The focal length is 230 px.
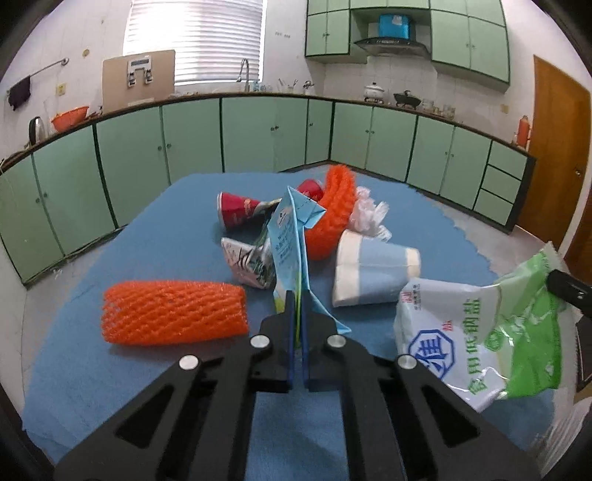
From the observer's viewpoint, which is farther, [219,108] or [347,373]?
[219,108]

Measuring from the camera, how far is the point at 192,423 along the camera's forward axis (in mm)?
47

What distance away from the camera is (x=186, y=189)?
0.421 meters

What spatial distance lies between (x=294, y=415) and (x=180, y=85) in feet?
6.971

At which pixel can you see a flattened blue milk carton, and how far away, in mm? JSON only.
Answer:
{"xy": [291, 237], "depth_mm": 142}

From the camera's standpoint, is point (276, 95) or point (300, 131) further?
point (300, 131)

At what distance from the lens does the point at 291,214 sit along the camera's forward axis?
0.146 m

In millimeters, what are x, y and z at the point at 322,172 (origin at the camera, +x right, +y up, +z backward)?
(243, 708, -2216)

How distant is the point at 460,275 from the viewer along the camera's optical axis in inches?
9.15

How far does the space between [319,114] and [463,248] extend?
220.2 centimetres

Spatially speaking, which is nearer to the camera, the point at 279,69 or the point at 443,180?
the point at 443,180

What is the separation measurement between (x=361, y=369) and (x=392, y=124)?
2.262m

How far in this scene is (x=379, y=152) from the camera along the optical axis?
203.2 cm

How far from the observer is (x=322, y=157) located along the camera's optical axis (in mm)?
2378

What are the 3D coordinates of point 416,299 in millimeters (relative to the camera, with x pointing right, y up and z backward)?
(80, -39, -137)

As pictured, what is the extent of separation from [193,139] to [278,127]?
75.5 cm

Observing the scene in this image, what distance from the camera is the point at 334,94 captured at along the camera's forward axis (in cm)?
253.7

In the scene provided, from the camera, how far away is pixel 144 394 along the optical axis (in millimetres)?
46
